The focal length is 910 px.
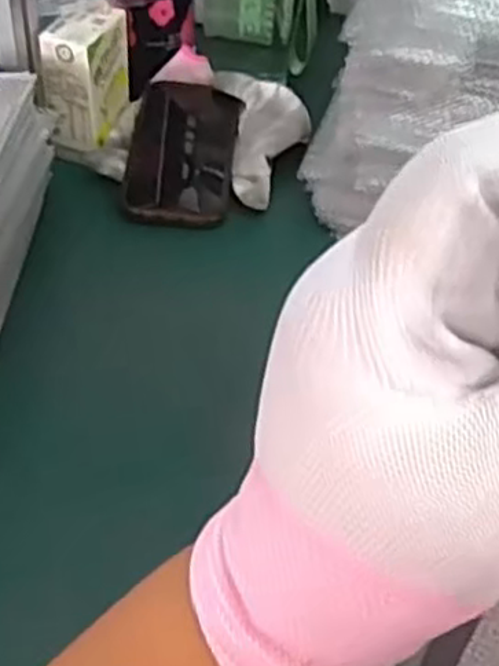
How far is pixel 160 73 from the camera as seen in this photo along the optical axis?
78.8cm

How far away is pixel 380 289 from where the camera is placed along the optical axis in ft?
0.55

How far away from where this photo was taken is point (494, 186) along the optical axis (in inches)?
6.20

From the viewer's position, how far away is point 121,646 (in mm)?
243

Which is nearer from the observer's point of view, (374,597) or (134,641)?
(374,597)

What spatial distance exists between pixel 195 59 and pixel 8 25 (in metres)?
0.19

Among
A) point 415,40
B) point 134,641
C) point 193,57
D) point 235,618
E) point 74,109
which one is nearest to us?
point 235,618

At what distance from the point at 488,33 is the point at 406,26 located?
5.2cm

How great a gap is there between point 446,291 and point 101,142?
602 millimetres

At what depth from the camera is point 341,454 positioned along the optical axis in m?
0.18

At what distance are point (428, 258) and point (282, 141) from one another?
23.14 inches

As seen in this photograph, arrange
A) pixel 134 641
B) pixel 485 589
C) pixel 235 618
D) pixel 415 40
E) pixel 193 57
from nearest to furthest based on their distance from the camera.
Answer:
pixel 485 589, pixel 235 618, pixel 134 641, pixel 415 40, pixel 193 57

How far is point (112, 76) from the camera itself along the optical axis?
0.72m

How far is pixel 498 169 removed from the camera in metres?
0.16

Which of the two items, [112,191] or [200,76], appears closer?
[112,191]

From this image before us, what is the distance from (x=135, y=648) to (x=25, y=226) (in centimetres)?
45.2

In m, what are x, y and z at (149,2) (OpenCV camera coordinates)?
(-0.081, -0.266, 0.738)

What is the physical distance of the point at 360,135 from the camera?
62.6cm

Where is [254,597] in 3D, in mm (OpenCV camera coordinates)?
(1, 59, 202)

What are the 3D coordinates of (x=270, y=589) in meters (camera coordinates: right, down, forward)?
(0.004, 0.056, 0.199)

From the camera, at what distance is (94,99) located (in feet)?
2.31

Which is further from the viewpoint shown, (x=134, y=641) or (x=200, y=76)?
(x=200, y=76)

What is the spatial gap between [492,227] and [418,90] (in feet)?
1.61
